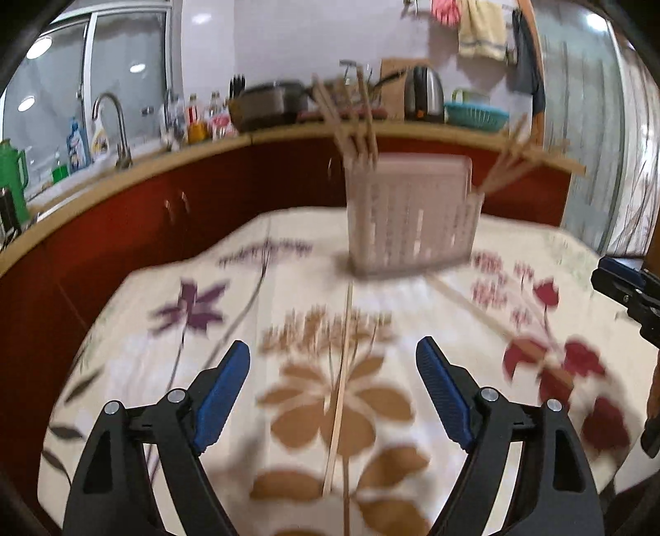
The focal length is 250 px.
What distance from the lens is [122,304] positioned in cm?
30.6

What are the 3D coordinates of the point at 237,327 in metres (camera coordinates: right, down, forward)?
(-0.106, 0.058, 0.267)

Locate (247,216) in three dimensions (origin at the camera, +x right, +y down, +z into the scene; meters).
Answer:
(-0.324, -0.232, 0.913)

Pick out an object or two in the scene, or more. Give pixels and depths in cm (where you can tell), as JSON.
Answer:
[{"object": "pale slotted utensil holder", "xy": [413, 219], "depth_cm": 27.6}, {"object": "sink tap", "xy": [123, 141]}, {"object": "flowered tablecloth", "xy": [165, 355], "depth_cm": 23.1}]

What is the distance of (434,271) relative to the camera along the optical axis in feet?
1.078

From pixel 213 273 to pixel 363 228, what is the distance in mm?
240

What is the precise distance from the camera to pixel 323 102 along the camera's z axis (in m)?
0.205

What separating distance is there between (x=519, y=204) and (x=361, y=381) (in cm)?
71.6

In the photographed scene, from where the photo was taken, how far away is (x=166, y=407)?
6.3 centimetres

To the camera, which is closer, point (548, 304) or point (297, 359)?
point (297, 359)

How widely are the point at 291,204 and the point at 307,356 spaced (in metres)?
0.783

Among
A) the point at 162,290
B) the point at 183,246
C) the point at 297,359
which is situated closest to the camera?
the point at 297,359

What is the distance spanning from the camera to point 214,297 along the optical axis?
1.033 ft

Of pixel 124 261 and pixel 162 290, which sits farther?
pixel 124 261

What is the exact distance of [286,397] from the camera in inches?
7.73

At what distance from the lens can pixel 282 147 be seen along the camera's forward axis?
79.7 centimetres

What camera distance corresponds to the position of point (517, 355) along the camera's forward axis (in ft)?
0.665

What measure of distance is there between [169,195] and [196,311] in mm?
490
